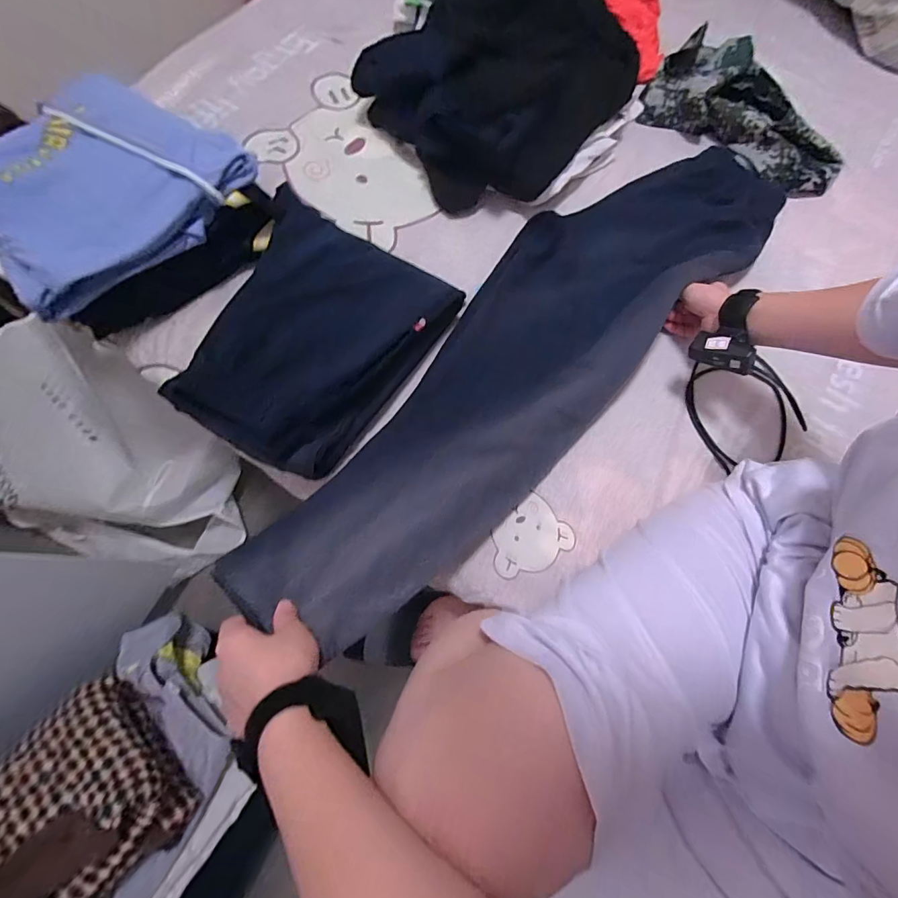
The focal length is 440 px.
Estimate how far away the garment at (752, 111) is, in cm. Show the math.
Endpoints: (656, 74), (842, 167)
Physical size ≈ 34.8 cm
Size in pixels = √((842 − 656)² + (167 − 74)²) = 208 px
Distance = focal length × physical size ÷ size in pixels = 440 × 34.8 ÷ 208 = 73.6 cm
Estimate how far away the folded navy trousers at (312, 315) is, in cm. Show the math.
Endpoints: (374, 246), (246, 456)
Physical size ≈ 31.8 cm
Size in pixels = √((374 − 246)² + (456 − 246)²) = 246 px
Distance = focal length × physical size ÷ size in pixels = 440 × 31.8 ÷ 246 = 56.9 cm
